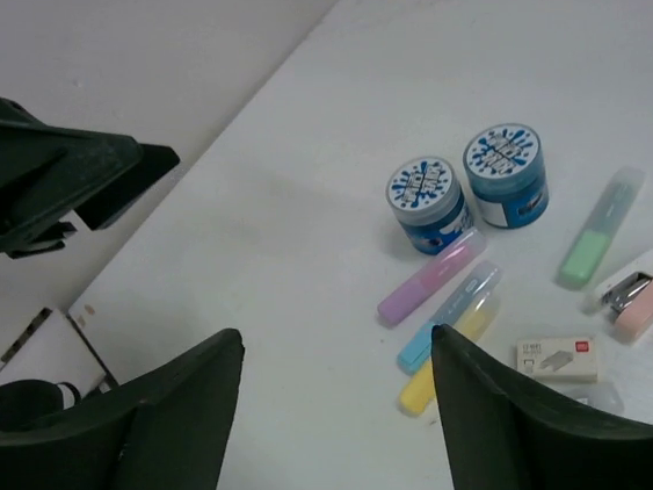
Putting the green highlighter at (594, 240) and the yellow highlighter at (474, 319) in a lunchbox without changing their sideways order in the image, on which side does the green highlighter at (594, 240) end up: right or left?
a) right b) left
a)
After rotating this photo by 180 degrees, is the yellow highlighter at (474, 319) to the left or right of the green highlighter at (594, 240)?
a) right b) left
a)
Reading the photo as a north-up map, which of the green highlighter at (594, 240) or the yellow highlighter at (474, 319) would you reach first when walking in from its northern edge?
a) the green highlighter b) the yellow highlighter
a)
